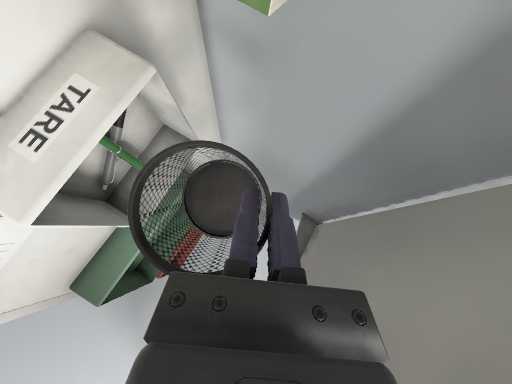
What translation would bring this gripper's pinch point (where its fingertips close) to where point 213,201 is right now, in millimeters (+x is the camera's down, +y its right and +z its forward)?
(5, -51, 73)

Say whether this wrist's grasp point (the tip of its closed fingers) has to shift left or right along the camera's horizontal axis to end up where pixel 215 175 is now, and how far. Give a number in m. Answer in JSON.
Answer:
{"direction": "left", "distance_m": 0.048}

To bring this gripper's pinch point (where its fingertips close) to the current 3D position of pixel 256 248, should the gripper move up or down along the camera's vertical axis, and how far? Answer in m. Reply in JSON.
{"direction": "down", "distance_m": 0.021}

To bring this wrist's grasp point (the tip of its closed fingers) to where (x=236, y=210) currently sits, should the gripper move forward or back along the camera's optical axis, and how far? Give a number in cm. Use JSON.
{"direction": "forward", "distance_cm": 7.4}

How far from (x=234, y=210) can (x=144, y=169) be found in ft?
0.362

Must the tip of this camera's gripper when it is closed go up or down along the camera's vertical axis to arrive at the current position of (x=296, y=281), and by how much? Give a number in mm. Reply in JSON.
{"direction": "down", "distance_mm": 31}

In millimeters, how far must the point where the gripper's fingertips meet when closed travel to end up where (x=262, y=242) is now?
31

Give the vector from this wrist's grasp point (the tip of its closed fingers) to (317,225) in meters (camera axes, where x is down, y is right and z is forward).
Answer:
(0.122, 0.229, 0.597)

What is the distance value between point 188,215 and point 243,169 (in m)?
0.075

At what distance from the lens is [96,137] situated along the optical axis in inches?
5.49

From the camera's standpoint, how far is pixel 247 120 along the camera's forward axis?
405mm

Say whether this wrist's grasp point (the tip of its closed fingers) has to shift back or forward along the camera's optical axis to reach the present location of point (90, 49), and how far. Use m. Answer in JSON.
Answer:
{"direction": "forward", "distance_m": 0.020}

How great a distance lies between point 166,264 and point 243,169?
0.119m

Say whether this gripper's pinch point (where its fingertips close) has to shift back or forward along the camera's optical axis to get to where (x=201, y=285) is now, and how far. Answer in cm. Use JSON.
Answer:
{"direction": "back", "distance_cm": 6.7}

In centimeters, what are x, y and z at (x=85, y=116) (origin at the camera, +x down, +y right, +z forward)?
(-5.5, -12.5, 14.0)

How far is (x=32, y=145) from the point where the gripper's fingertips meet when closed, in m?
0.168

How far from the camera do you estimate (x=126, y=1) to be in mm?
171

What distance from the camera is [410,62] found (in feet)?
0.590

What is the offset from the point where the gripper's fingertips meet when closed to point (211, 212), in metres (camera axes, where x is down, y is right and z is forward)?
(0.016, -0.053, 0.073)

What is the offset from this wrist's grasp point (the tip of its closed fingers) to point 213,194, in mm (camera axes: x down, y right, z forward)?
(-3, -51, 72)
